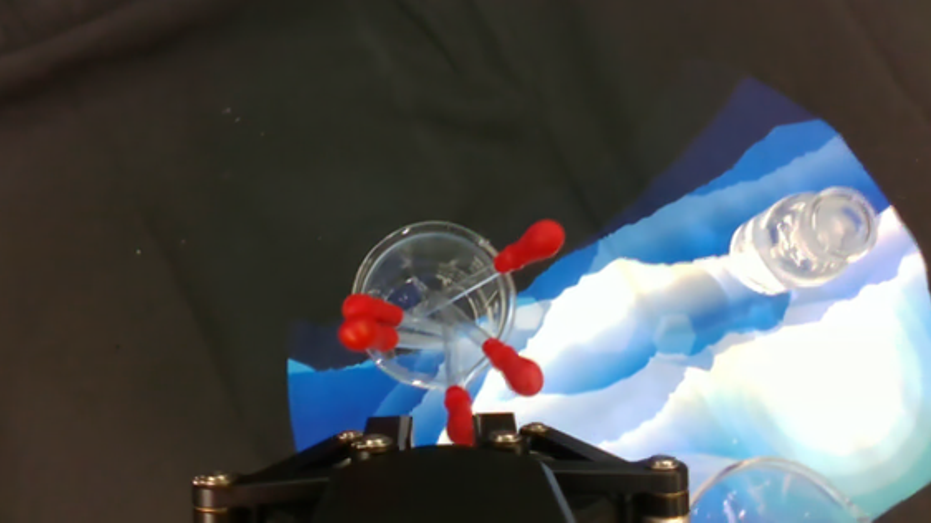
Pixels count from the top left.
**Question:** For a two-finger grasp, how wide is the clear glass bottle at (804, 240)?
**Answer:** 4.6 centimetres

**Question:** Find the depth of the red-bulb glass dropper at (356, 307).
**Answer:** 30.4 centimetres

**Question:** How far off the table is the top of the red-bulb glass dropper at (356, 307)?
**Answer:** 10.7 centimetres

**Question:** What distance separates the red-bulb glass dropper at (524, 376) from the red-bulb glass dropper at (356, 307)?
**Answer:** 7.8 centimetres

